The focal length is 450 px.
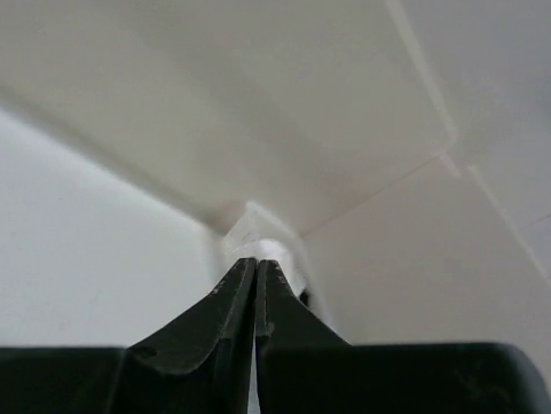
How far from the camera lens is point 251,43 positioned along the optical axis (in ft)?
2.229

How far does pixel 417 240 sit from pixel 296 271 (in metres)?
0.282

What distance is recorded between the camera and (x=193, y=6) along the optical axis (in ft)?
2.005

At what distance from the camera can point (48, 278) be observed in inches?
21.12

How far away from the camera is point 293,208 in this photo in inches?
42.09

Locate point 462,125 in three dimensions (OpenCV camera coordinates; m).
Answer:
(0.400, -0.174, 0.963)

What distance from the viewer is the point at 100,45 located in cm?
62.7

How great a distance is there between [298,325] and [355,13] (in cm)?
68.0

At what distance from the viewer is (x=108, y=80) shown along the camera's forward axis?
2.213 feet

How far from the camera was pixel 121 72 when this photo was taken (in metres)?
0.671

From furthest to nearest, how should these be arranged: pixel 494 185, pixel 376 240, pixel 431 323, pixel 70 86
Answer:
pixel 494 185
pixel 376 240
pixel 431 323
pixel 70 86

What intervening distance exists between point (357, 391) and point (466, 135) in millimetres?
1063

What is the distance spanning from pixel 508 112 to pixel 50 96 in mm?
887

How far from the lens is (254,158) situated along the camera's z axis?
896 millimetres

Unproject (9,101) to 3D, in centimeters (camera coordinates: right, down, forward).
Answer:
(-38.1, -15.1, 63.4)

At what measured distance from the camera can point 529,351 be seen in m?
0.793

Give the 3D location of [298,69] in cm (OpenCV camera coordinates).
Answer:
(3.7, -22.5, 73.9)

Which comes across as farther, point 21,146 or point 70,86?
point 70,86

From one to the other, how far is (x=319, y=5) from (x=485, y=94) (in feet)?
1.436

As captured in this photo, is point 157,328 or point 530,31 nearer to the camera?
point 157,328

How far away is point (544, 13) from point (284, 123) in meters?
0.480

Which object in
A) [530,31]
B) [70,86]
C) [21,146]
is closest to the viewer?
[21,146]

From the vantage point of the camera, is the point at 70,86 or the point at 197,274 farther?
the point at 197,274
